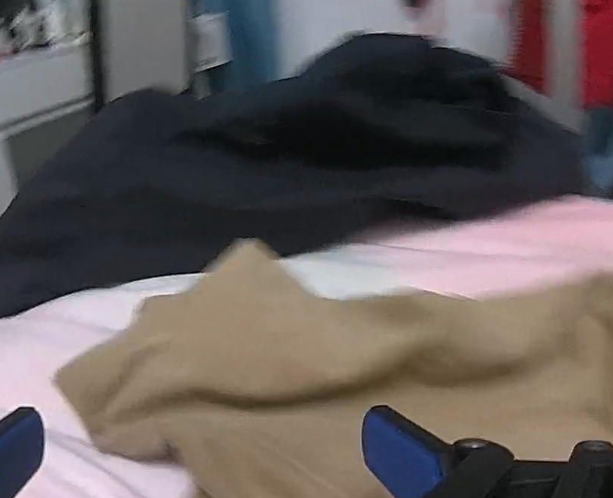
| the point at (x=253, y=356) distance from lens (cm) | 26 |
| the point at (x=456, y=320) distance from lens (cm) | 27 |
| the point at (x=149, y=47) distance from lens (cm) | 124 |
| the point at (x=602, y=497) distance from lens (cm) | 8 |
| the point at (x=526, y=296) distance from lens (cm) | 30 |
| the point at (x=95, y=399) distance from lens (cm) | 26 |
